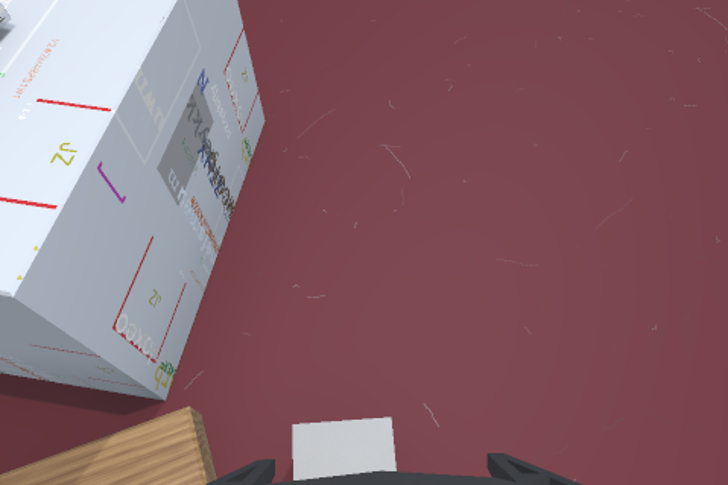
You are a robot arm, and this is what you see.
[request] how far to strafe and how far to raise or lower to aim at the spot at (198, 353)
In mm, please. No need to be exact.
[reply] 80 millimetres left; 25 millimetres up.
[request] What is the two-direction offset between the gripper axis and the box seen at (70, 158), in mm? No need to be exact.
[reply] 85 millimetres left; 87 millimetres up.
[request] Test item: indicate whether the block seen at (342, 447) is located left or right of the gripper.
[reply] Left.
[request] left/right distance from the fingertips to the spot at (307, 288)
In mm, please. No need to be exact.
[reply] 34 millimetres left.
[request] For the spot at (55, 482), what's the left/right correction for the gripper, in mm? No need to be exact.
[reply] 115 millimetres left.
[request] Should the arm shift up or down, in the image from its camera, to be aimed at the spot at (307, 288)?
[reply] Up.
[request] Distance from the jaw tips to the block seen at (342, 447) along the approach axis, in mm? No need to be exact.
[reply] 19 millimetres.
